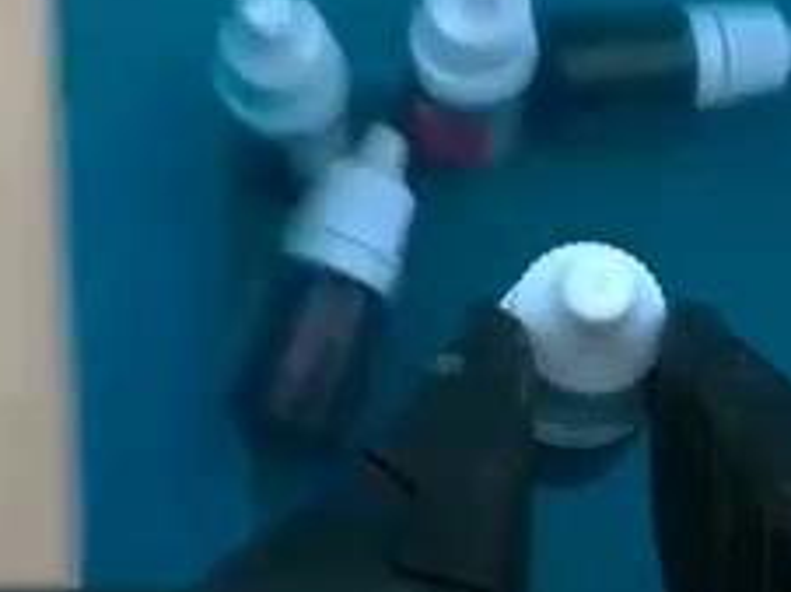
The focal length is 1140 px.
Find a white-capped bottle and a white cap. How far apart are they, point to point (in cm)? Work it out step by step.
White-capped bottle: at (278, 61), depth ≈ 14.7 cm
White cap: at (582, 299), depth ≈ 9.9 cm
Gap across the image ≈ 4.4 cm
Depth gap = 14.7 − 9.9 = 4.8 cm
Total distance = √(gap across the image² + depth gap²) = √(4.4² + 4.8²) = 6.5 cm
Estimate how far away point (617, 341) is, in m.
0.100
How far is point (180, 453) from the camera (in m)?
0.143
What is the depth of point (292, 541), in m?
0.062
